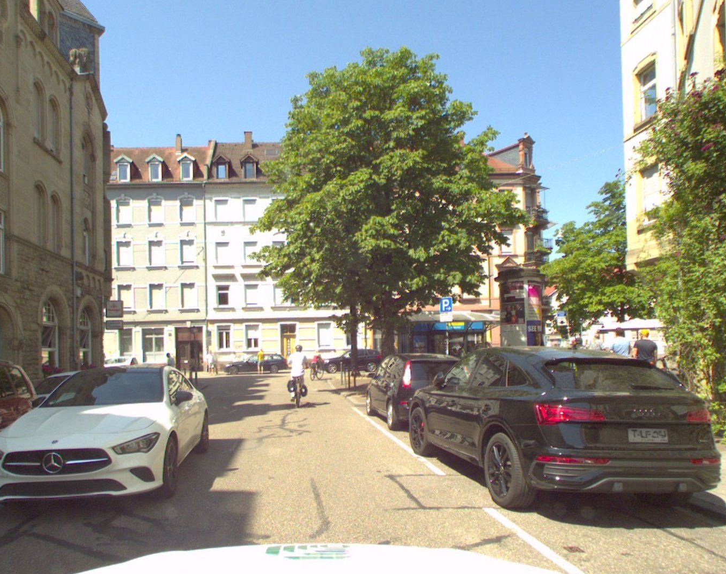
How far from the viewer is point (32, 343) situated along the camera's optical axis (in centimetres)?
1631

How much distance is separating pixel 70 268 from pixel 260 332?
23623mm

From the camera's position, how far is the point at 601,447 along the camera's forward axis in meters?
4.71

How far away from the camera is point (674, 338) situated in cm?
881

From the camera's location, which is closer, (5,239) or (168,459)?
(168,459)

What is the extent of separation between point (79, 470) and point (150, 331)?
40140 millimetres

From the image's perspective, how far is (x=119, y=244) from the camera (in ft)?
138

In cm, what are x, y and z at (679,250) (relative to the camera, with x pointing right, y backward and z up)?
(470, -868, 48)

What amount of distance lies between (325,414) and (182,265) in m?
32.9

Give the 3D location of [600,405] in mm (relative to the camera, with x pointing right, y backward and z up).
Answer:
(2015, -4735, -1035)

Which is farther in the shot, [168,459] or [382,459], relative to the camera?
[382,459]

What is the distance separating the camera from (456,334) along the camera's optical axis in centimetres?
2567

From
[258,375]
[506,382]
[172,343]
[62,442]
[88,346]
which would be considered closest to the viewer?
[62,442]

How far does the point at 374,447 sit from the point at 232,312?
118 feet

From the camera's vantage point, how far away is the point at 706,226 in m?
8.43

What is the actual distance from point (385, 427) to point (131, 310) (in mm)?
36326

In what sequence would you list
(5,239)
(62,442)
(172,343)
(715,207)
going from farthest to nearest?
(172,343) > (5,239) > (715,207) > (62,442)

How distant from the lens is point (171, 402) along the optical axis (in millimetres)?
6012

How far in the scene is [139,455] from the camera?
471 cm

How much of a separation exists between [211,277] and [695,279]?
1509 inches

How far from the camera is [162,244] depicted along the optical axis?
42.4 m

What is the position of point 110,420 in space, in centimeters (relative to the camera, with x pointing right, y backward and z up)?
(-259, -493, -133)

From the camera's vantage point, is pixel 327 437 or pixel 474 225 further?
pixel 474 225
